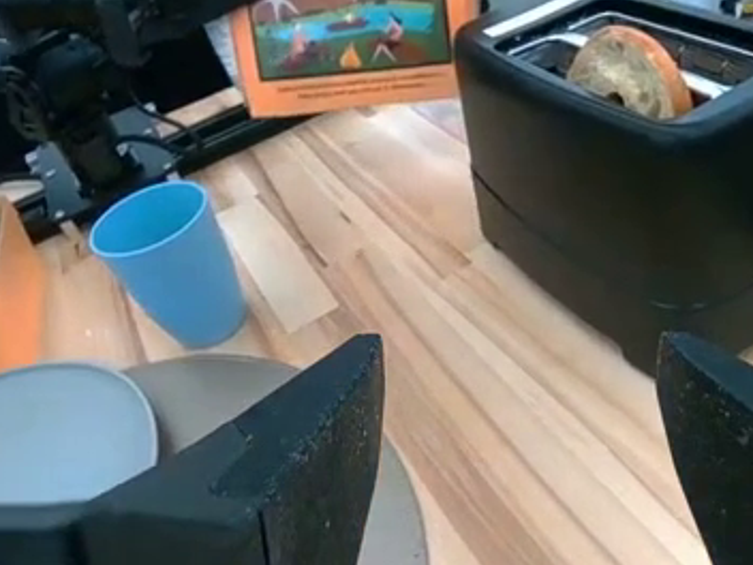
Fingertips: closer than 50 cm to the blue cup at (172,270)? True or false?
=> True.
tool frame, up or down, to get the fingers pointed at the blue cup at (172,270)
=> Down.
